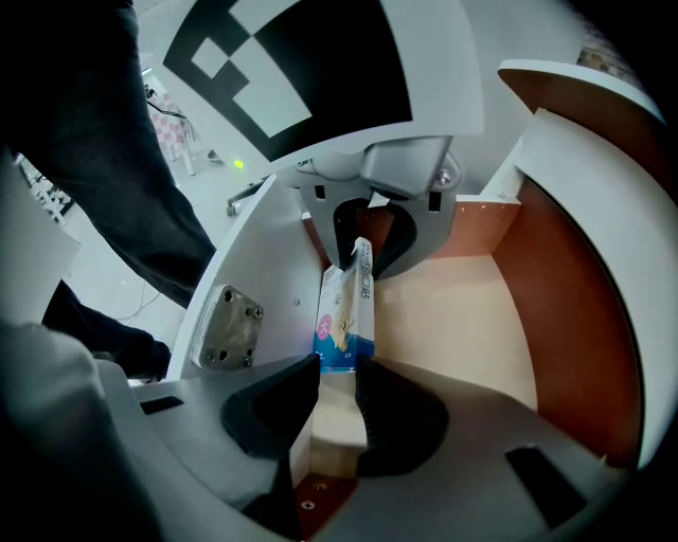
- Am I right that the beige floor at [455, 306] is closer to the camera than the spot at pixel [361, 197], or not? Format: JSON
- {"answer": false}
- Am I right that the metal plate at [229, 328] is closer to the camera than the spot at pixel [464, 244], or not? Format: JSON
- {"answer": true}
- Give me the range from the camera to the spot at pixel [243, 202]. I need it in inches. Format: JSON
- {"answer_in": 37.9}
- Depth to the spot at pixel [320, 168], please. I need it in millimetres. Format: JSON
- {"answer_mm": 91}
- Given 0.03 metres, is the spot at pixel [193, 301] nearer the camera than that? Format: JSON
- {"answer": false}
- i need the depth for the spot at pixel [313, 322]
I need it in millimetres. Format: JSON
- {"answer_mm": 160}
